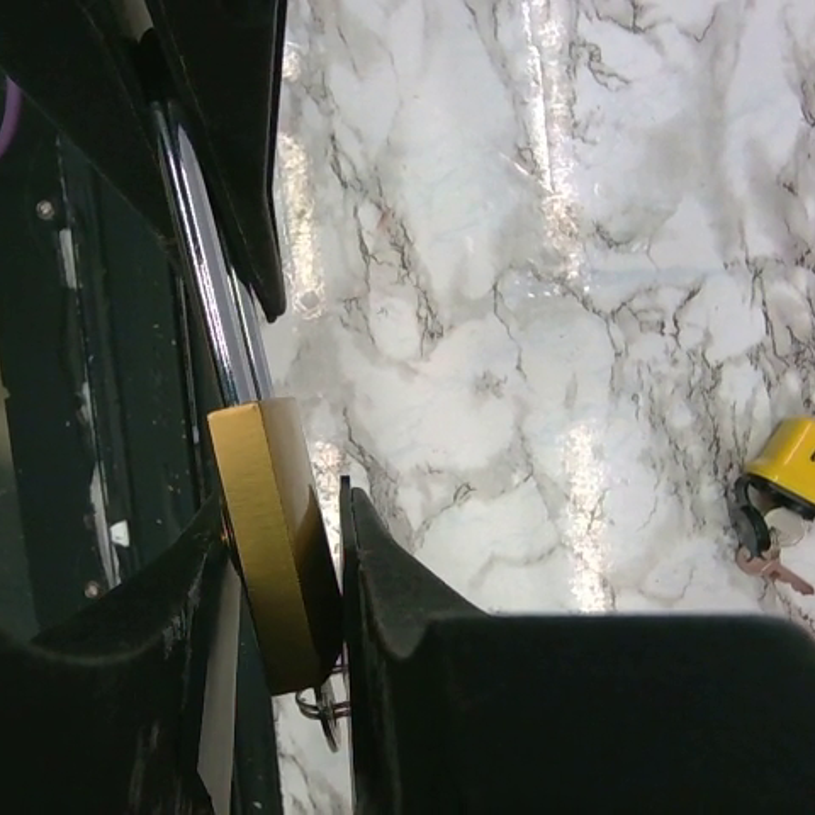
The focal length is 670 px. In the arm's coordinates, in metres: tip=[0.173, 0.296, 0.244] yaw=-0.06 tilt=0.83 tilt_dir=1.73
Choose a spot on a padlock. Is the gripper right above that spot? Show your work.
Padlock: pixel (257, 437)
Where the gripper would land: (402, 418)
Offset right in the image ~ 0.007 m, ignoring height (the point only appears left of the landing spot because of the viewpoint)
Offset up in the image ~ 0.019 m, ignoring height (the point only appears below the landing spot because of the viewpoint)
Image right, in the arm's axes = (cos(yaw), sin(yaw)) = (cos(-0.06), sin(-0.06)) = (0.998, -0.060)
Image up, in the arm's axes = (-sin(yaw), cos(yaw)) = (0.060, 0.998)
Move = offset right * image right + offset up * image up = 0.007 * (0.998, -0.060) + 0.019 * (0.060, 0.998) = (0.008, 0.019) m
Goal = tip + move = (0.173, 0.296) + (0.008, 0.019) = (0.181, 0.315) m
Length of the move = sqrt(0.008**2 + 0.019**2) = 0.021 m
Lined up (within 0.02 m)? 0.021 >= 0.02, so no
